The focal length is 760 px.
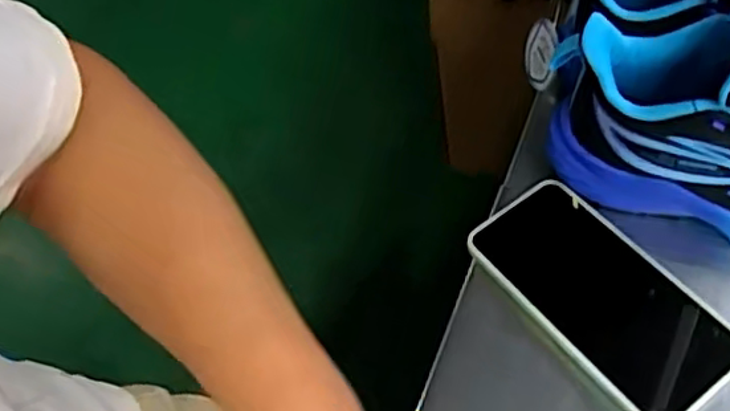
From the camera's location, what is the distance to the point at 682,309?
408 mm

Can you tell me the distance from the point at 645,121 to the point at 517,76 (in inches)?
27.66

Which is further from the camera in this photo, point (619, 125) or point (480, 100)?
point (480, 100)

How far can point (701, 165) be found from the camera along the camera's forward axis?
40.4cm

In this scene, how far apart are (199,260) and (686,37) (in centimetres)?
29.8

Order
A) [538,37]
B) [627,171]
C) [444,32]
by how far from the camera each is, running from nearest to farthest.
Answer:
[627,171] < [538,37] < [444,32]

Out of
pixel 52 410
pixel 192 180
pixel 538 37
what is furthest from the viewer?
pixel 538 37

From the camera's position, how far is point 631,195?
448 millimetres

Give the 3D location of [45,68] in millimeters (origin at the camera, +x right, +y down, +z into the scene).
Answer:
(-116, -51, 293)

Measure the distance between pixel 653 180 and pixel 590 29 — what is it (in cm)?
9.7

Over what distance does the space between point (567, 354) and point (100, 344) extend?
0.271 m

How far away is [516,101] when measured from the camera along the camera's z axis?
3.667ft

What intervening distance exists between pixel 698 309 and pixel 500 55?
0.723 m

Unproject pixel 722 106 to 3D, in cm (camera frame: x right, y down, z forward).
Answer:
(18.2, -5.0, 36.6)

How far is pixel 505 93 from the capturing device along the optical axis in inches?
44.06

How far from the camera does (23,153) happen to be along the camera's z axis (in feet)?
0.930

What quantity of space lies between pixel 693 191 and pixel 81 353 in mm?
367

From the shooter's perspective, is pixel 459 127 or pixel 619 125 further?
pixel 459 127

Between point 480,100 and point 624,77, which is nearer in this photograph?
point 624,77

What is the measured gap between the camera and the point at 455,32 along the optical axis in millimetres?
1093

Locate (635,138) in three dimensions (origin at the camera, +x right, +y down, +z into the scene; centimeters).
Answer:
(15.2, -3.8, 41.1)

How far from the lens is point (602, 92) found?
0.412m

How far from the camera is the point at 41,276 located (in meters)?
0.454
